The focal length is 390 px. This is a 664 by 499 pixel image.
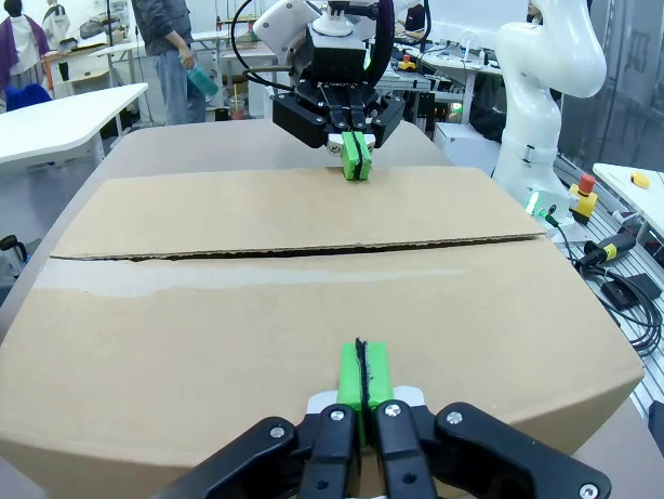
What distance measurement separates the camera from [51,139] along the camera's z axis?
758mm

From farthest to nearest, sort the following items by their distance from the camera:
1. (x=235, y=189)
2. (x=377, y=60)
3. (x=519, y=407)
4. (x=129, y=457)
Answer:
(x=377, y=60), (x=235, y=189), (x=519, y=407), (x=129, y=457)

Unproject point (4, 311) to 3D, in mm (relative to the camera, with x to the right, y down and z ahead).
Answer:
(-334, 63, 297)

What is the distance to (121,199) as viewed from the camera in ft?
0.852

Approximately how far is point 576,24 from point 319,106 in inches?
19.46

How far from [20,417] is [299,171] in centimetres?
26.3

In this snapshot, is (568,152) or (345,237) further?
(568,152)

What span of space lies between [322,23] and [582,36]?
1.496 ft

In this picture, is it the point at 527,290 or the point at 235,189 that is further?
the point at 235,189

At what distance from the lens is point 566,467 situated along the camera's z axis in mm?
68

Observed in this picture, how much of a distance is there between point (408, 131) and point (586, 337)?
0.623 m

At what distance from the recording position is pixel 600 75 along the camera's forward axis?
49.8 centimetres

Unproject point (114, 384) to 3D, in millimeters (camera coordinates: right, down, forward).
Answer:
(-89, 55, 137)

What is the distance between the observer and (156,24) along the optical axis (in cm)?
175.5

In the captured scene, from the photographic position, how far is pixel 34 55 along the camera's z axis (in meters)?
2.801

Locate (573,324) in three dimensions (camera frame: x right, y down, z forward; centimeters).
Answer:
(12.7, 3.9, 17.7)

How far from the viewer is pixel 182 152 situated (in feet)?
1.992

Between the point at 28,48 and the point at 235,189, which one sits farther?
the point at 28,48

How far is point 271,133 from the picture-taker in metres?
0.684

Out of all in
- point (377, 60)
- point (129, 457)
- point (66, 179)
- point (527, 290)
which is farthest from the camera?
point (66, 179)

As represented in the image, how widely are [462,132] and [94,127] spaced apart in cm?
176.5

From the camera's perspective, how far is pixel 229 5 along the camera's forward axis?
314.7 cm

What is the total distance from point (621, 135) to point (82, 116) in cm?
361.0
